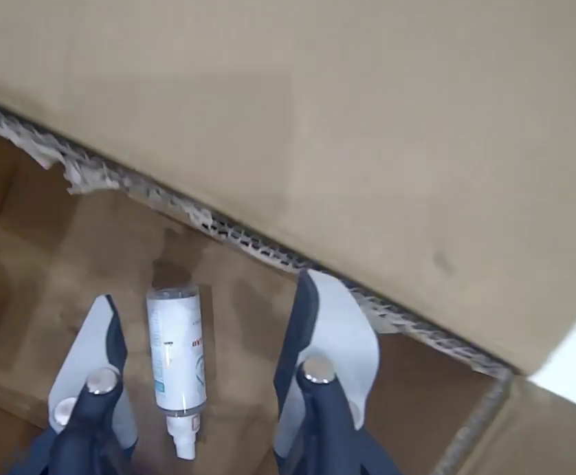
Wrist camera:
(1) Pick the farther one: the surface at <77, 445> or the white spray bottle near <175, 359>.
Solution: The white spray bottle near <175, 359>.
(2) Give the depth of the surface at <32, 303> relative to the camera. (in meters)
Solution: 0.231 meters.
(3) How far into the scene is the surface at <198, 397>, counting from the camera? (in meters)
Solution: 0.217 meters.
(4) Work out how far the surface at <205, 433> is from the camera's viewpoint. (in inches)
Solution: 10.3 inches.
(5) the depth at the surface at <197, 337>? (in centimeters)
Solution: 22.1 centimeters.
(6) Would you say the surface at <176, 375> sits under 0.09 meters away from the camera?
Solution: No.
